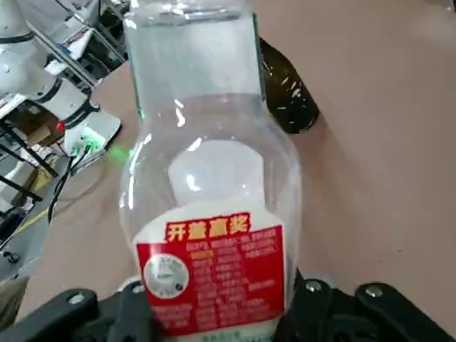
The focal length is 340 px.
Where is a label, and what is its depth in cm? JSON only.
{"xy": [213, 277], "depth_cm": 8.9}
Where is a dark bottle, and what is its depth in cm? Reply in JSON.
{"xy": [292, 107], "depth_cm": 63.0}
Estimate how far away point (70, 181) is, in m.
1.10
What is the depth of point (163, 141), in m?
0.10
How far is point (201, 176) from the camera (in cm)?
9.4
